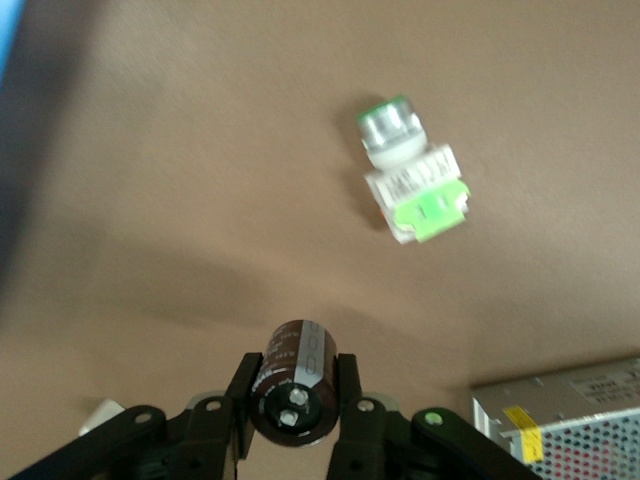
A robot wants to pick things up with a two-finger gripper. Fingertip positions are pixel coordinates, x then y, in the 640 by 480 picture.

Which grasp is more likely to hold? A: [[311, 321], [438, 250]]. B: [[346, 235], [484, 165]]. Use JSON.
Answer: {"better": "B", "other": "misses"}

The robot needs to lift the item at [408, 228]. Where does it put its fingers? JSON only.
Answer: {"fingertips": [[345, 196], [454, 137]]}

